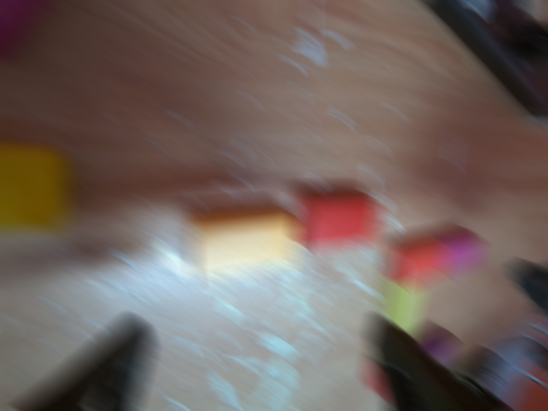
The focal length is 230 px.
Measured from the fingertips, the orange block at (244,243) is 1.7 inches away.
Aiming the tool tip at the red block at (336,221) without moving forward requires 2.0 inches right and 0.2 inches up.
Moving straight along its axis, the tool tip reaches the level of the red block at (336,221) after 2.7 inches.
